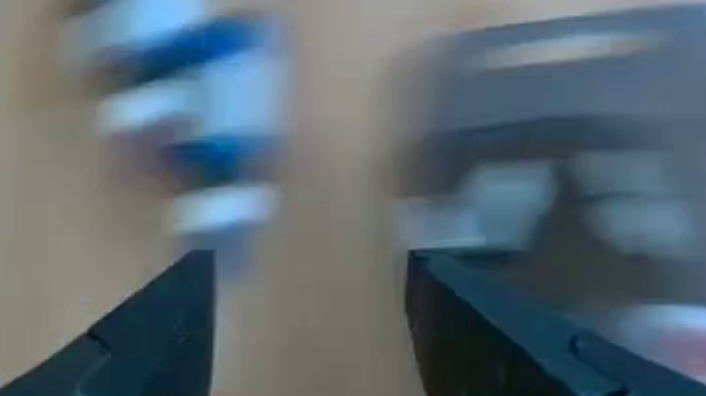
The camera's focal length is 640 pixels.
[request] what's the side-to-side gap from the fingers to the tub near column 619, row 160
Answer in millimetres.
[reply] 155 millimetres right
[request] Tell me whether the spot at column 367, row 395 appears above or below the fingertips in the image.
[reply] below
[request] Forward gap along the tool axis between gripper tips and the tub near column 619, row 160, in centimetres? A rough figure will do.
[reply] 19 centimetres
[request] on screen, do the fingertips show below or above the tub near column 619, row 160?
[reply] below
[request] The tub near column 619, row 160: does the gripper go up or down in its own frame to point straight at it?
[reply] down
